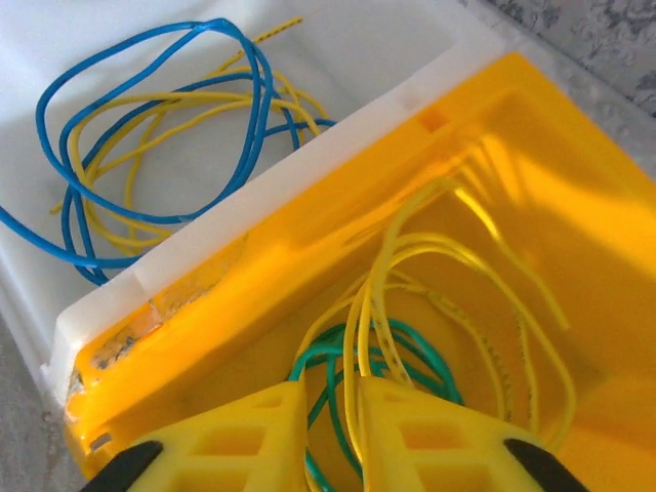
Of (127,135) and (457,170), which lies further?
(127,135)

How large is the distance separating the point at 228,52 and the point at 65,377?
0.491 feet

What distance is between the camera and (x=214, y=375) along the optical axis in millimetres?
158

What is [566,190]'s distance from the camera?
0.381 ft

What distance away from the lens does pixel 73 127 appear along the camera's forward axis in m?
0.16

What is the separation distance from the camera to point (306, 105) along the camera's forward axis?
19.2cm

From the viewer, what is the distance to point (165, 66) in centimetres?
17.0

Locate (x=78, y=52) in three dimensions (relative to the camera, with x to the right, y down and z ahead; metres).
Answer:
(-0.095, -0.073, 0.149)

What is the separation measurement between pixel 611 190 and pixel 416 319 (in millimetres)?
84

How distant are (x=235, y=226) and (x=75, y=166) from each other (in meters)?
0.10

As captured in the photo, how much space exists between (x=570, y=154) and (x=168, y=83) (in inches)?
6.37

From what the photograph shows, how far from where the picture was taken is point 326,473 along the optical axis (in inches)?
5.75

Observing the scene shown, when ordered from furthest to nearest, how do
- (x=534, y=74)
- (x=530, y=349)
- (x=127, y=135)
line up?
(x=127, y=135) → (x=530, y=349) → (x=534, y=74)

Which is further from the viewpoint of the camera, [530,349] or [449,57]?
[530,349]

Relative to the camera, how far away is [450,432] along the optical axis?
70 mm

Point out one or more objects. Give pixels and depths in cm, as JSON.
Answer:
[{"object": "yellow bin", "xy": [257, 267], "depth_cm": 9.9}]

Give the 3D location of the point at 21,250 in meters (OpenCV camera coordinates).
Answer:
(-0.108, 0.001, 0.138)

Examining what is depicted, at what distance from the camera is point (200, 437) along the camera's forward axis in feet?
0.22
